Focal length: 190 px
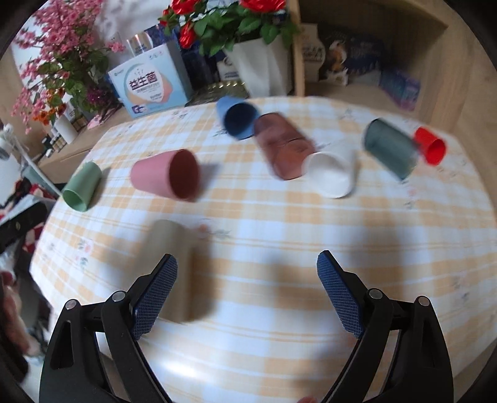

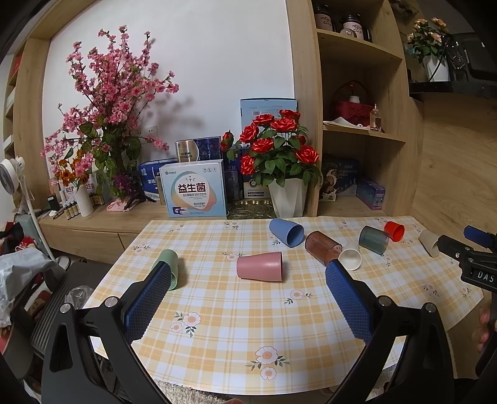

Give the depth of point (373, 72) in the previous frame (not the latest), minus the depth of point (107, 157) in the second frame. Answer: -378 mm
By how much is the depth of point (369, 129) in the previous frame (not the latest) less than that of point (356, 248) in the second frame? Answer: 195 mm
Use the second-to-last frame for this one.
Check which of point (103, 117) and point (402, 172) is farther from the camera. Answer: Point (103, 117)
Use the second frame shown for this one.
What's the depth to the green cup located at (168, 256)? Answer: 450 mm
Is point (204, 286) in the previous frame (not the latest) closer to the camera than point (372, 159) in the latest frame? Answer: Yes
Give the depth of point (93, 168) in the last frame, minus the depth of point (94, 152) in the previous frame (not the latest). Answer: 468 mm
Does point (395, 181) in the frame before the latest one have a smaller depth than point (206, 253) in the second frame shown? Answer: Yes
